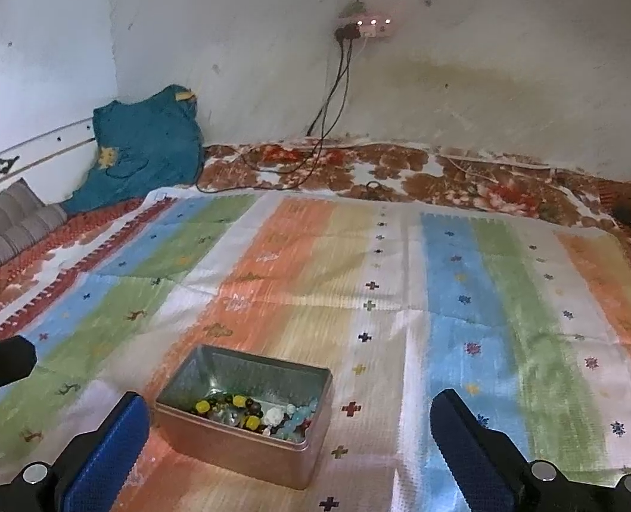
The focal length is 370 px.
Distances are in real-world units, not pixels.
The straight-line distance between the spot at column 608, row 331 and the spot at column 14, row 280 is 1.109 m.
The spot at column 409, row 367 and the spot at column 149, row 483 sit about 0.301 m from each other.
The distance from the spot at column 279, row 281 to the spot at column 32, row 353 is 0.452 m.
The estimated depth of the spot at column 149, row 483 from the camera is 0.258 m.
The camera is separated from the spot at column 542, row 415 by 0.321 m.
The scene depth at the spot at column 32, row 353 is 0.113 m.
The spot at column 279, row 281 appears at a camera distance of 0.561 m.
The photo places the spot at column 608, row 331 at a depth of 0.433 m.
